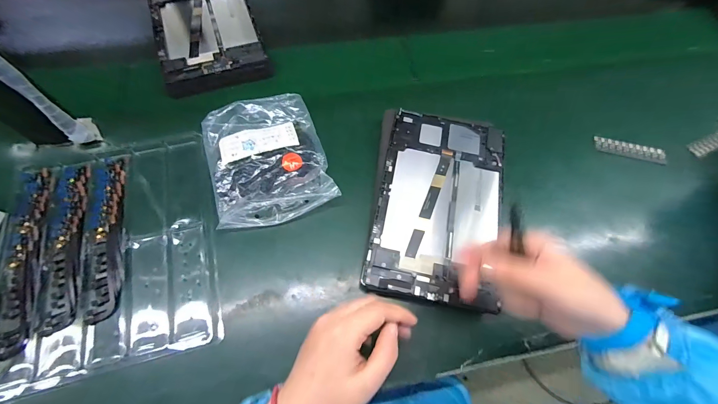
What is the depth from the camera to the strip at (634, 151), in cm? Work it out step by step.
Edge pixels: (593, 142), (666, 157)
Real span parallel to the image plane ≈ 10.6 cm
Span in the image = √((666 − 593)² + (157 − 142)²) = 75 px
Focal length ≈ 310 px
Distance from the camera = focal length × real span / span in the image = 310 × 10.6 / 75 = 43.8 cm
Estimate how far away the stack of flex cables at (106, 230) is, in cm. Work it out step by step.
Edge pixels: (108, 158), (102, 321)
Real span parallel to the image plane ≈ 18.7 cm
Span in the image = √((108 − 102)² + (321 − 158)²) = 163 px
Distance from the camera = focal length × real span / span in the image = 310 × 18.7 / 163 = 35.6 cm
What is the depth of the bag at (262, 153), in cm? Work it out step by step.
Edge pixels: (259, 98), (280, 224)
Real span parallel to the image plane ≈ 16.2 cm
Span in the image = √((280 − 259)² + (224 − 98)²) = 128 px
Distance from the camera = focal length × real span / span in the image = 310 × 16.2 / 128 = 39.2 cm
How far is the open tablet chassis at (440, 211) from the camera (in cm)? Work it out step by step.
Edge pixels: (431, 115), (431, 303)
Real span parallel to the image plane ≈ 22.5 cm
Span in the image = 303 − 115 = 188 px
Distance from the camera = focal length × real span / span in the image = 310 × 22.5 / 188 = 37.1 cm
